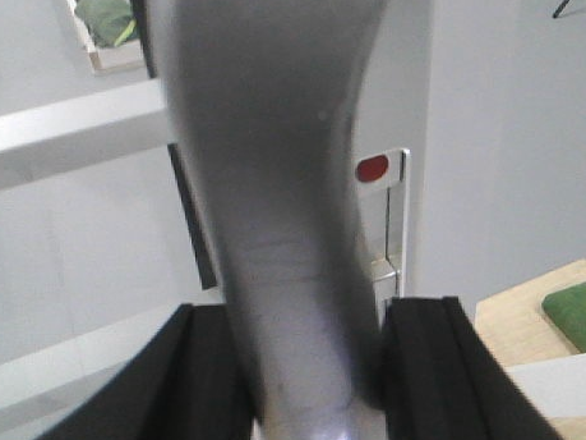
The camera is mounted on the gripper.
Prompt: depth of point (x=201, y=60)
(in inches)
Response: 2.6 in

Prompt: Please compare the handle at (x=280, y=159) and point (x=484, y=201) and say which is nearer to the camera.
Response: the handle at (x=280, y=159)

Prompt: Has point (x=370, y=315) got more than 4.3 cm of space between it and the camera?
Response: yes

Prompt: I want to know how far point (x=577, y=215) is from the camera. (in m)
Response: 1.480 m

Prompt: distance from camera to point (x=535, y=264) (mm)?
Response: 1369 mm

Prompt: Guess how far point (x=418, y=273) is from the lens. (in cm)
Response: 27.6 cm

